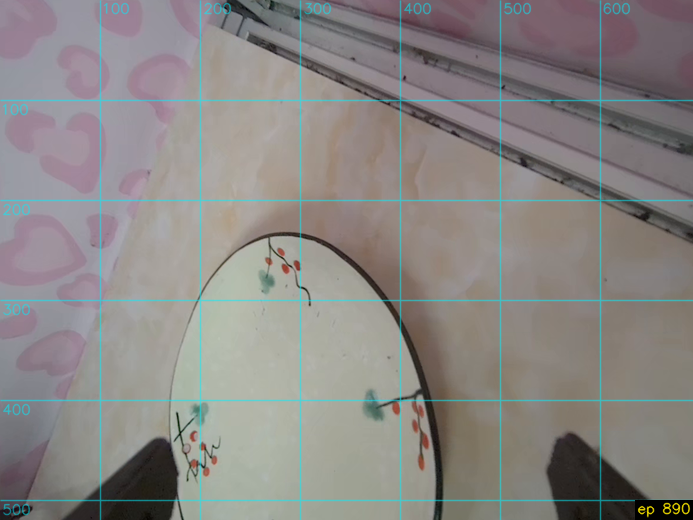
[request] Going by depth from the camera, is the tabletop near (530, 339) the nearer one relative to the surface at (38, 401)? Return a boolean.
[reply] True
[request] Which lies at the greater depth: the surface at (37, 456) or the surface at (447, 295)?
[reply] The surface at (37, 456)
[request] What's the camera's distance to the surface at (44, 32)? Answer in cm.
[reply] 31.1 centimeters
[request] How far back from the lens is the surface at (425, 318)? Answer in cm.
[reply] 19.6 centimeters
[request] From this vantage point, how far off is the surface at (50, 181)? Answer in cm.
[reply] 36.7 centimeters
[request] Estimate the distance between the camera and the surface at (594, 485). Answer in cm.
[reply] 7.5 centimeters
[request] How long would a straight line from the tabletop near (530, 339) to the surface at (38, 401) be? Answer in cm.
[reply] 53.6 centimeters
